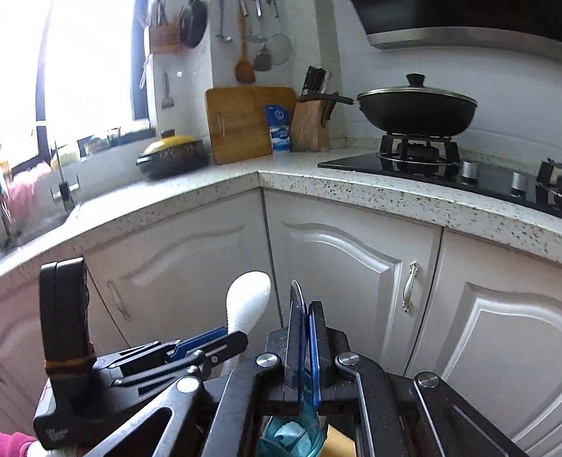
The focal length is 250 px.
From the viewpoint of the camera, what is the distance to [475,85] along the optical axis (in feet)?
1.786

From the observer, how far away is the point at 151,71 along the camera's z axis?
79.8 centimetres

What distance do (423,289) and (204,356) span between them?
14.93 inches

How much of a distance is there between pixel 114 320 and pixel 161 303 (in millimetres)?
126

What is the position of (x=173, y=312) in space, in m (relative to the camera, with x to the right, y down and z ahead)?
(-0.267, 0.202, 0.561)

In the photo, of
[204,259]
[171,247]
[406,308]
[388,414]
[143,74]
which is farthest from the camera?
[143,74]

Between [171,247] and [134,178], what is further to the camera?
[134,178]

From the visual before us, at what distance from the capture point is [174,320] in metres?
0.566

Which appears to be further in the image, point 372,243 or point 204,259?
point 204,259

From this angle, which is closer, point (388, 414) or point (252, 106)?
point (388, 414)

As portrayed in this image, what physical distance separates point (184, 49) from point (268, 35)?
1.168ft

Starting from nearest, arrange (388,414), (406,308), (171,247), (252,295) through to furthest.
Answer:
1. (388,414)
2. (252,295)
3. (406,308)
4. (171,247)

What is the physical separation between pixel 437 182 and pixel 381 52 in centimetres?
73.7

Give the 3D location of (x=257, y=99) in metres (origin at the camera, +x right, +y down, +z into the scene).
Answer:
(-0.096, -0.484, 0.862)

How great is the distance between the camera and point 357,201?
41.5 cm

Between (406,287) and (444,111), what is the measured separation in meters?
0.379

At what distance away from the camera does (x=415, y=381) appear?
61 mm

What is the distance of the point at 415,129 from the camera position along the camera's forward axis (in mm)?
494

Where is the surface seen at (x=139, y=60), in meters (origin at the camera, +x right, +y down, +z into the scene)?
(-0.639, -0.751, 0.806)

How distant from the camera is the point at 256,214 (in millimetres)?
664

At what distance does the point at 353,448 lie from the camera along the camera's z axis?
0.222 meters

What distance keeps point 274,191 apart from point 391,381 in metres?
0.567

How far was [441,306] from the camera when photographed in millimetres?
361
